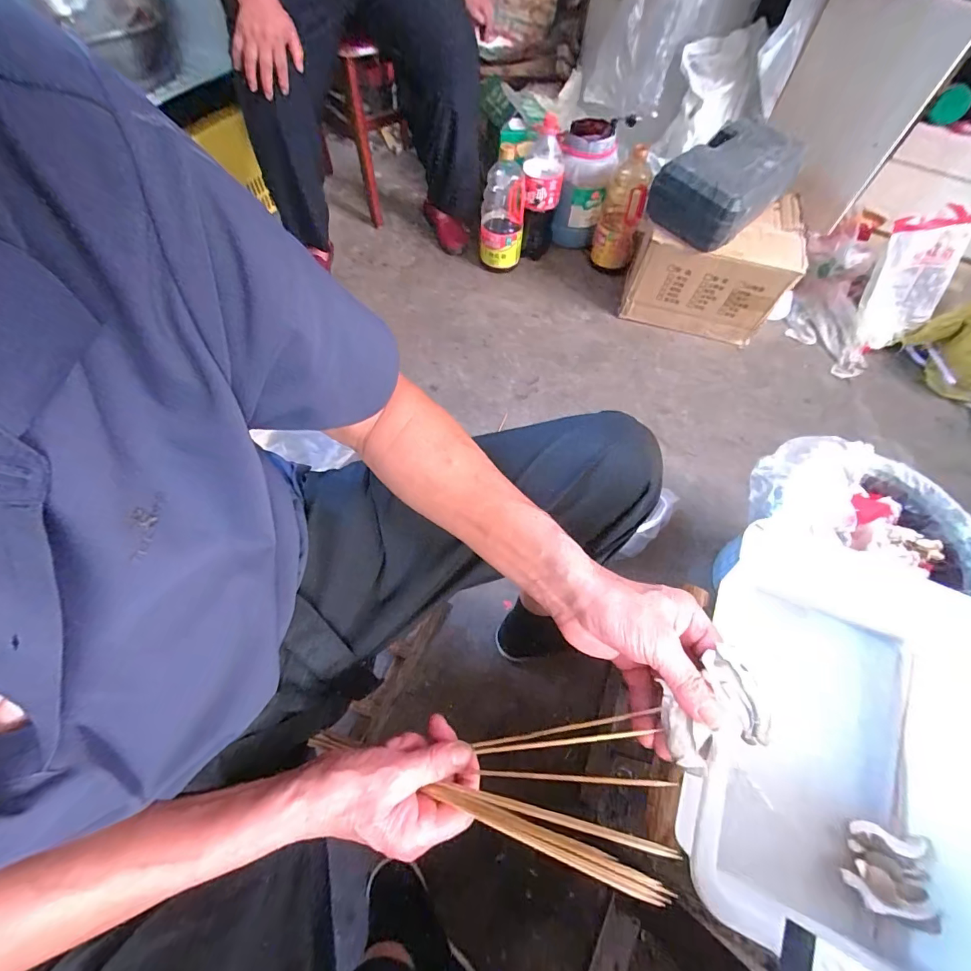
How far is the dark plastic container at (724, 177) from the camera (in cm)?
88.3
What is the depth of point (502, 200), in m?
1.00
